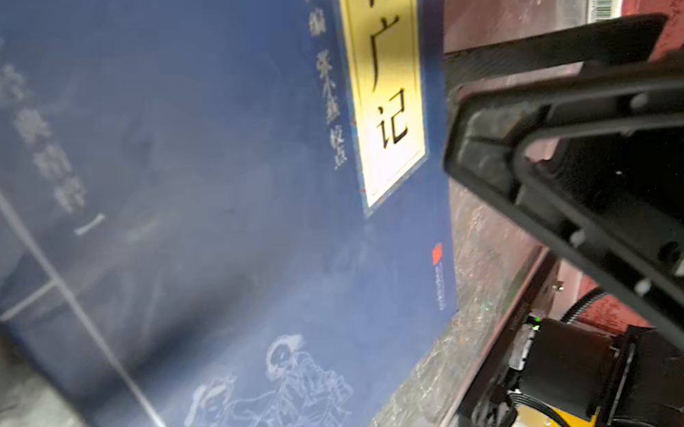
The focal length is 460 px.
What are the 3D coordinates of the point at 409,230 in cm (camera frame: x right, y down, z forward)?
(2.2, 0.6, 16.0)

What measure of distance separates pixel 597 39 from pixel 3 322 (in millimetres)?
174

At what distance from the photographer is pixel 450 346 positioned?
0.270 metres

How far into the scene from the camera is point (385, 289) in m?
0.157

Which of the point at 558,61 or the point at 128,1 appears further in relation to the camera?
the point at 558,61

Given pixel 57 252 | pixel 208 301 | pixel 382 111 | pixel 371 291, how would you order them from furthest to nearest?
pixel 371 291 → pixel 382 111 → pixel 208 301 → pixel 57 252

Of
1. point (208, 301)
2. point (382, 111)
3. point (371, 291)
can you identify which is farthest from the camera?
point (371, 291)

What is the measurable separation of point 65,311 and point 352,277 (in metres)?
0.082

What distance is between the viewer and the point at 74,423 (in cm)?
8.4

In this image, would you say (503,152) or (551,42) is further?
(551,42)

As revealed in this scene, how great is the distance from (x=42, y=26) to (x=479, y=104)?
0.246ft

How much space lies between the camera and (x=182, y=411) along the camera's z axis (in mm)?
97

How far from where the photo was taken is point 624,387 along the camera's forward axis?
310 mm

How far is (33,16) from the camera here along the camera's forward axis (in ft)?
0.200

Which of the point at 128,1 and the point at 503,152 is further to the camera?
the point at 503,152

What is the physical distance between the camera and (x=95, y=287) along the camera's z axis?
0.075 metres

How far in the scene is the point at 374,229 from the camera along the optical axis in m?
0.141

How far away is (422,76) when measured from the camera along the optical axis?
0.462 ft

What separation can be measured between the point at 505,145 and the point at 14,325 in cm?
9.4

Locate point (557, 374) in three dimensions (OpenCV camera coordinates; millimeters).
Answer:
(155, 110, 337)

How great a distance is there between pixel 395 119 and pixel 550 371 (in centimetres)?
27.9

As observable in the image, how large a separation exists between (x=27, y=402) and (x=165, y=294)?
0.097 ft

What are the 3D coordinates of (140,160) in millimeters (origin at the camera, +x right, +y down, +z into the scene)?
(-34, -8, 77)
